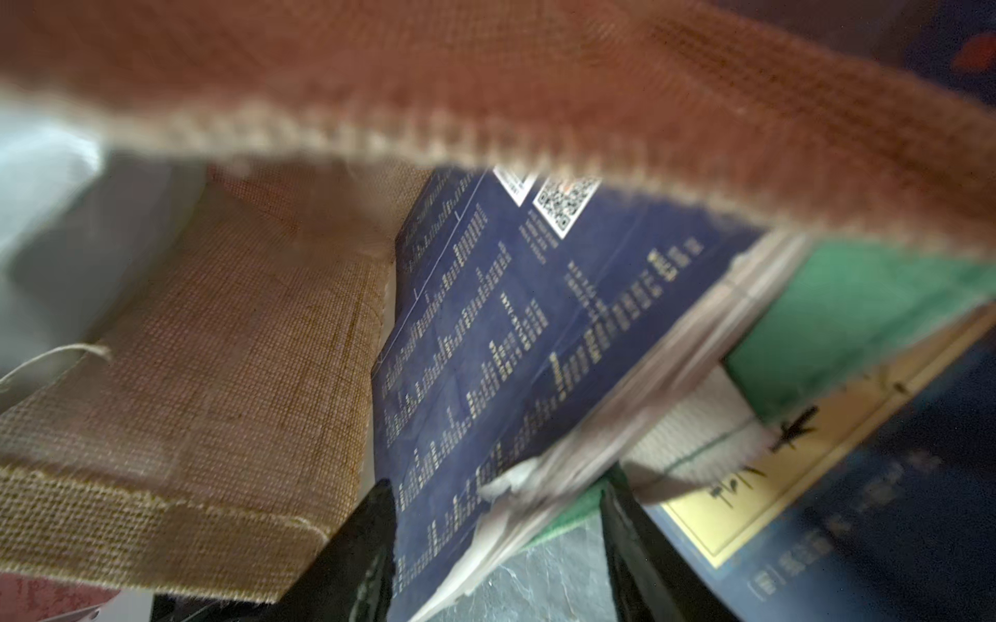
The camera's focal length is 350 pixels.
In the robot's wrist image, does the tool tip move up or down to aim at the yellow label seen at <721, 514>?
down

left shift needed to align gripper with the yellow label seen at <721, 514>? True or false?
false

